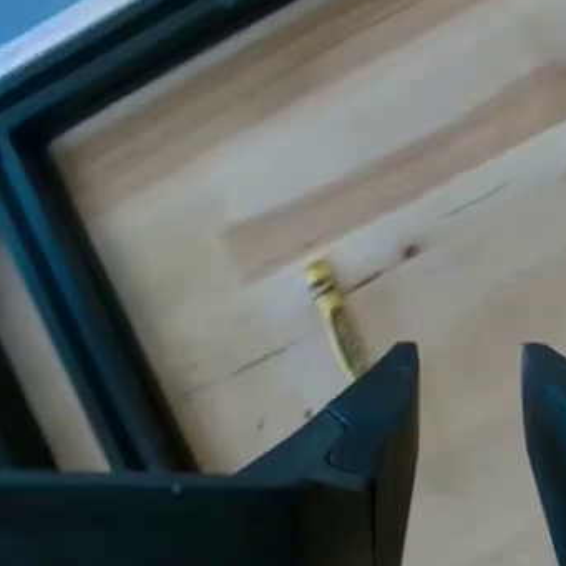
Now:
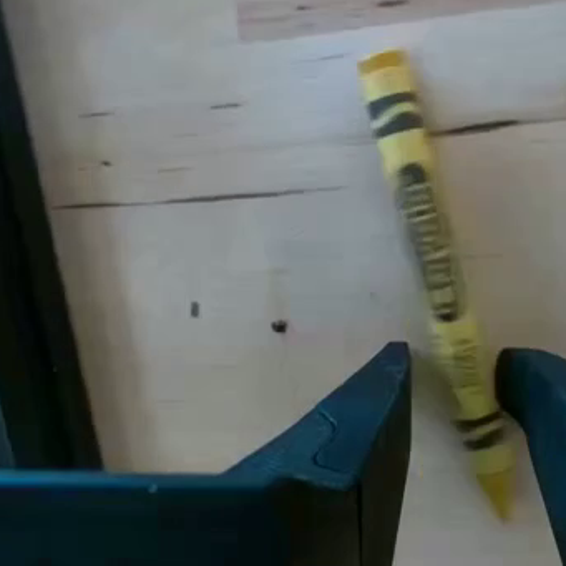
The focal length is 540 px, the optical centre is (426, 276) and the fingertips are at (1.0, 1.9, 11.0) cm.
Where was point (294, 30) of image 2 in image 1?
[267, 272]
